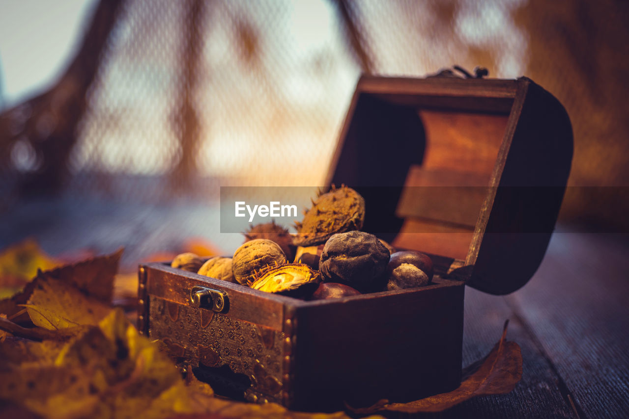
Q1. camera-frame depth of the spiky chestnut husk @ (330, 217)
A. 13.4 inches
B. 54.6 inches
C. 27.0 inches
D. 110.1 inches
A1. A.

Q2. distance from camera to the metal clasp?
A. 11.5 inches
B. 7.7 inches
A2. A.

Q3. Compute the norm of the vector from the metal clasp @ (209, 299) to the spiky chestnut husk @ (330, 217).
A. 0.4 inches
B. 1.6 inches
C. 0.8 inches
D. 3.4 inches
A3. D.

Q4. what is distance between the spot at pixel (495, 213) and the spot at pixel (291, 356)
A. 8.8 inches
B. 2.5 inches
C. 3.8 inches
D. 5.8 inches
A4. D.

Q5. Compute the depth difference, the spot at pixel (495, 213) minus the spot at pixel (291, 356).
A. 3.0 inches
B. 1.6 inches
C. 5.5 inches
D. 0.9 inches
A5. A.

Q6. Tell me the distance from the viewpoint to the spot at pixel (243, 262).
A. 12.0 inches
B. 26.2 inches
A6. A.

